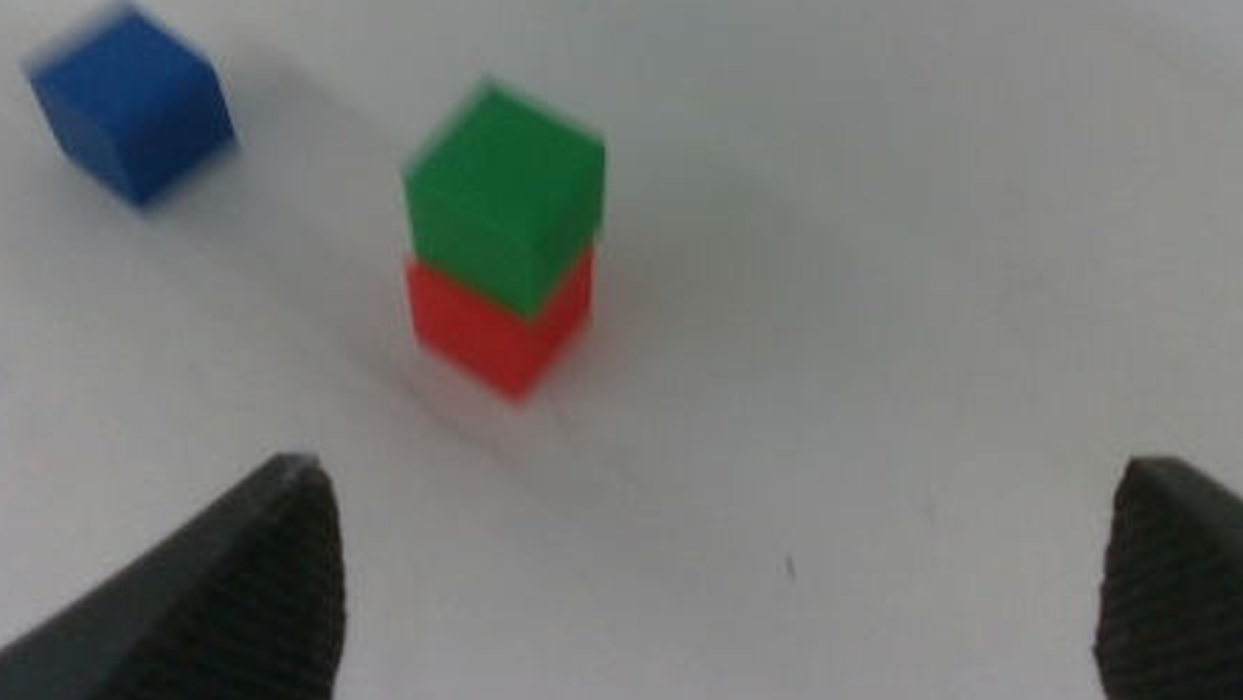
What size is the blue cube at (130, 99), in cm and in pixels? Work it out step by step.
Real size: about 6.4 cm
Endpoints: (87, 34), (181, 175)
Apparent size = sqrt((181 - 87)^2 + (175 - 34)^2) = 169 px
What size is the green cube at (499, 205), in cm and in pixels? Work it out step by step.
Real size: about 6.7 cm
Endpoints: (456, 280), (553, 112)
Apparent size = sqrt((553 - 456)^2 + (280 - 112)^2) = 194 px
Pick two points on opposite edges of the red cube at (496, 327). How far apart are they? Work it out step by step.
Real size: about 6.2 cm
Endpoints: (417, 333), (582, 322)
Apparent size = sqrt((582 - 417)^2 + (333 - 322)^2) = 165 px
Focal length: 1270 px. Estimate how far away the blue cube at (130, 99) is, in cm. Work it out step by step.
Distance = focal length * real size / apparent size = 1270 * 6.4 / 169 = 48.1 cm
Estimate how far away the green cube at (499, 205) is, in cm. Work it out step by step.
Distance = focal length * real size / apparent size = 1270 * 6.7 / 194 = 43.9 cm
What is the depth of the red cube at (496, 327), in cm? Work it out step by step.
Distance = focal length * real size / apparent size = 1270 * 6.2 / 165 = 47.7 cm
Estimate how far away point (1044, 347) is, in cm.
50.6
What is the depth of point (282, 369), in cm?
47.2
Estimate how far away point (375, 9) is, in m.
0.584
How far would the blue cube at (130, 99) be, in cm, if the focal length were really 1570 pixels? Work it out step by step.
Distance = focal length * real size / apparent size = 1570 * 6.4 / 169 = 59.5 cm
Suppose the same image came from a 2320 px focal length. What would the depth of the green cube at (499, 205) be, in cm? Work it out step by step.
Distance = focal length * real size / apparent size = 2320 * 6.7 / 194 = 80.1 cm
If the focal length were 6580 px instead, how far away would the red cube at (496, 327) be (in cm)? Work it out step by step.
Distance = focal length * real size / apparent size = 6580 * 6.2 / 165 = 247.2 cm
